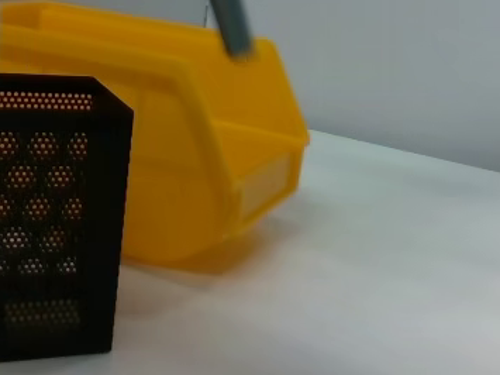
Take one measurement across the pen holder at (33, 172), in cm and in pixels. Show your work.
Actual size ≈ 12.9 cm
Edges: (22, 359), (39, 76)
Apparent size = √((39 − 22)² + (359 − 76)²) = 284 px
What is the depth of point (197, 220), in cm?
45.7
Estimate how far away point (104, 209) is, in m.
0.36
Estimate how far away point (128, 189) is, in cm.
47.1
